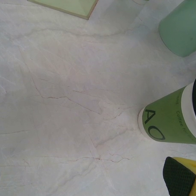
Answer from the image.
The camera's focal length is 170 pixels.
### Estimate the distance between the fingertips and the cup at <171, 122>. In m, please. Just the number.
0.170

